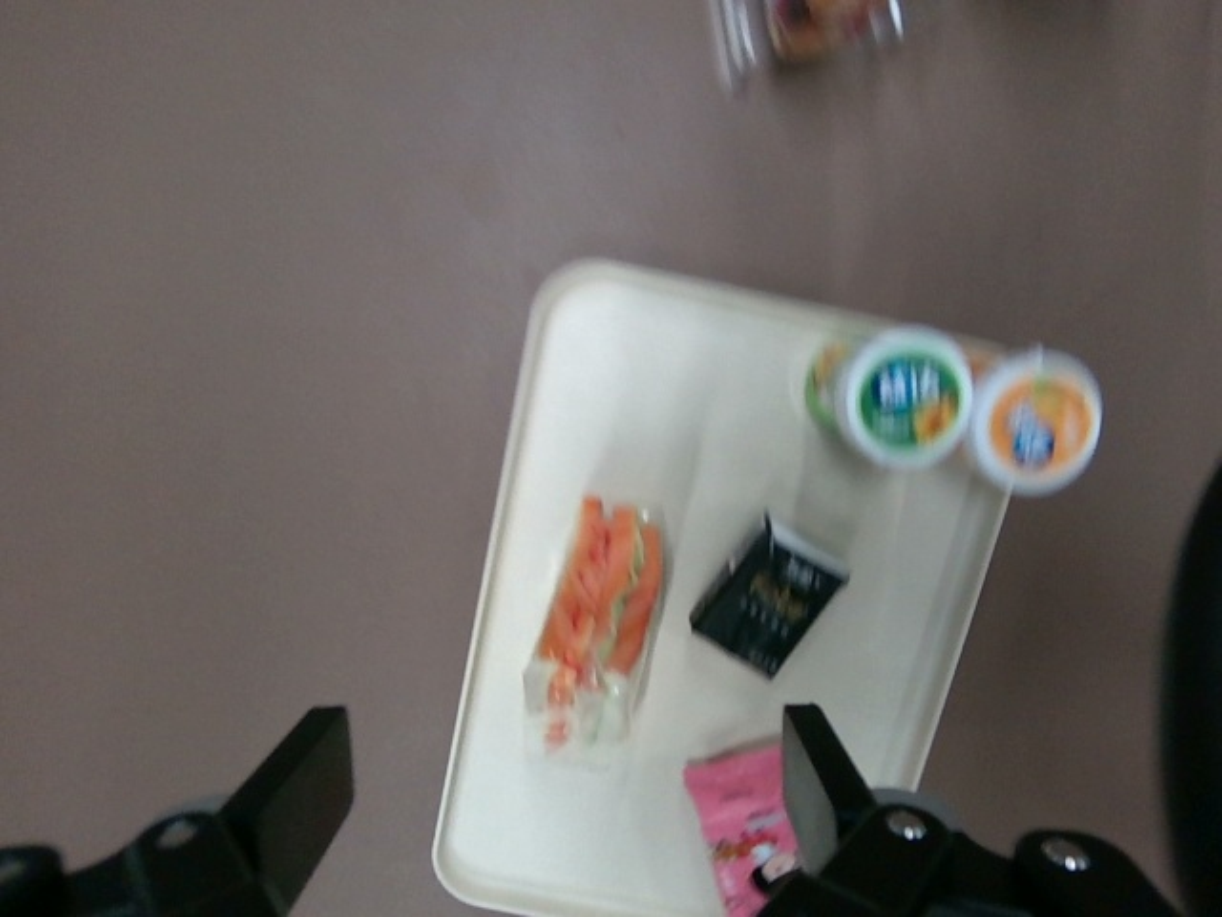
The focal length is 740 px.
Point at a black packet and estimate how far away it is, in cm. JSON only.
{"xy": [774, 587], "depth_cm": 37.6}
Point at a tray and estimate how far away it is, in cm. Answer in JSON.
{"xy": [659, 386], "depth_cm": 38.7}
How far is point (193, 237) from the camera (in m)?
0.377
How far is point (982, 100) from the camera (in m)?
0.361
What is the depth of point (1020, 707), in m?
0.418
